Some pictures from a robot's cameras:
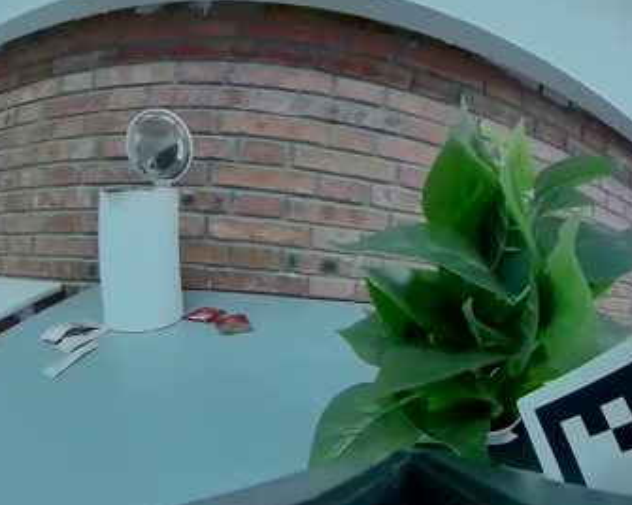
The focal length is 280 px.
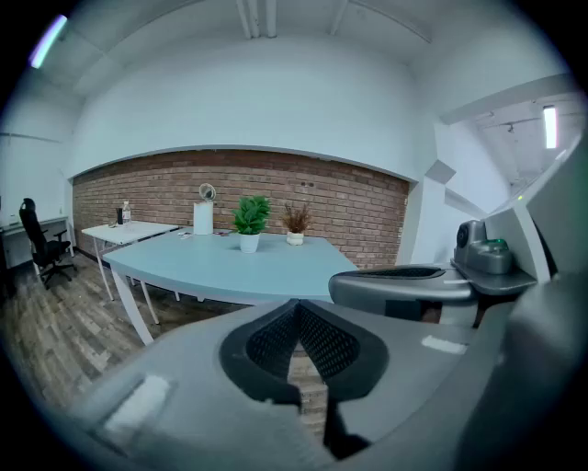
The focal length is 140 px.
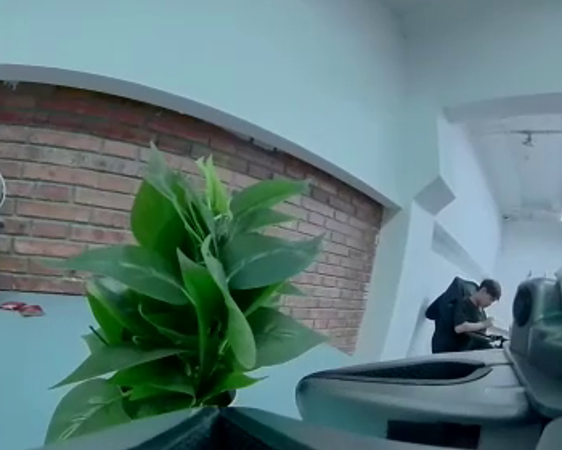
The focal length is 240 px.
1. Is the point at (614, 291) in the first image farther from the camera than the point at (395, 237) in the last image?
no
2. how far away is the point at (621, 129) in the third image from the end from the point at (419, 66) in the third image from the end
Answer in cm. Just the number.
62.5
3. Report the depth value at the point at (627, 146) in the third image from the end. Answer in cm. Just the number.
58.8
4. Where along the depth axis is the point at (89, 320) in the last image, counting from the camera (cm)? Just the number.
39.5
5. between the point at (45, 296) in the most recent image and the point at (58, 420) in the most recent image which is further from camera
point at (45, 296) in the most recent image
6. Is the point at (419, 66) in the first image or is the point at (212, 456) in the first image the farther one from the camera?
point at (419, 66) in the first image
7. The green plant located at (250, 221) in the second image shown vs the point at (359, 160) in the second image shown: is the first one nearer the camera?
yes
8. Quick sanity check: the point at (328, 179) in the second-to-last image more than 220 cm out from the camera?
no
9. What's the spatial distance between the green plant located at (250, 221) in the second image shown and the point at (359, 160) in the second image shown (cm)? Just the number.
93.5
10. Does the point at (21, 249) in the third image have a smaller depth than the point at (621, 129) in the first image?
yes
